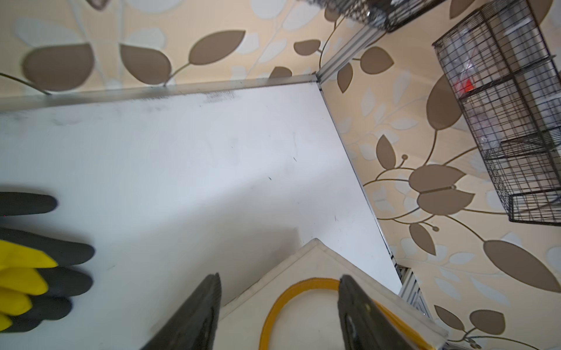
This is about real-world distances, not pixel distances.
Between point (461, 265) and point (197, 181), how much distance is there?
0.78 metres

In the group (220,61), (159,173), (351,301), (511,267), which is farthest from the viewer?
(511,267)

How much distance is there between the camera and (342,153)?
0.64m

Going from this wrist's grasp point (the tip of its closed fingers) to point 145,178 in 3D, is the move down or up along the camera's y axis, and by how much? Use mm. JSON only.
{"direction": "up", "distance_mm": 43}

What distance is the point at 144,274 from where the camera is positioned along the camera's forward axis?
11.36 inches

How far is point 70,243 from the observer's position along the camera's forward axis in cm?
23.9

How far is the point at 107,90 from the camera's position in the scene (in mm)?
323

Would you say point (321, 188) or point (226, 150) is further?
point (321, 188)

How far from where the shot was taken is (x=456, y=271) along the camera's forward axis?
0.61m

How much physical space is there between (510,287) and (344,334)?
765 millimetres

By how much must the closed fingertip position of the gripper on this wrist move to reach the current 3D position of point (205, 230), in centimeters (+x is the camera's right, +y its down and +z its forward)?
(-13.2, 4.4, 25.5)

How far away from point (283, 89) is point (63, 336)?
1.913 ft

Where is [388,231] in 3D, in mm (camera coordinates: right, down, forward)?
(405, 201, 729)

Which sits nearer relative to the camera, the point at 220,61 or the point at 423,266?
the point at 220,61

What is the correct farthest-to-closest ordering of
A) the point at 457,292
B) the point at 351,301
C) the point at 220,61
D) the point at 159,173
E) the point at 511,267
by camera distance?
the point at 457,292 > the point at 511,267 > the point at 220,61 > the point at 159,173 > the point at 351,301

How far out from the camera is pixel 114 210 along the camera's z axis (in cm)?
28.8

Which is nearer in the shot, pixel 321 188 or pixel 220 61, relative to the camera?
pixel 220 61

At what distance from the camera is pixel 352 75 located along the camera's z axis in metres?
0.64

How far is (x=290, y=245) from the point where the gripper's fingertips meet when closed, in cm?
36.2

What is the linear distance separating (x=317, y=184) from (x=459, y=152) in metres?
0.38

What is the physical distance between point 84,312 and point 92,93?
0.967ft

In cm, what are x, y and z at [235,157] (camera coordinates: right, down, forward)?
(-9.4, -3.3, 41.9)

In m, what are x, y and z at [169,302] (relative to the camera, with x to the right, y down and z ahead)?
(-0.167, 0.183, 0.297)

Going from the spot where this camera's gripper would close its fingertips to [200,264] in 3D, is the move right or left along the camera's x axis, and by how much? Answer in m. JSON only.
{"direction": "left", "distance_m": 0.134}

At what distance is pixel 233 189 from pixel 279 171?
0.407ft

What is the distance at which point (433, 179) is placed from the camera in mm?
574

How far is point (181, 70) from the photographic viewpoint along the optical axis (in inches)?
14.63
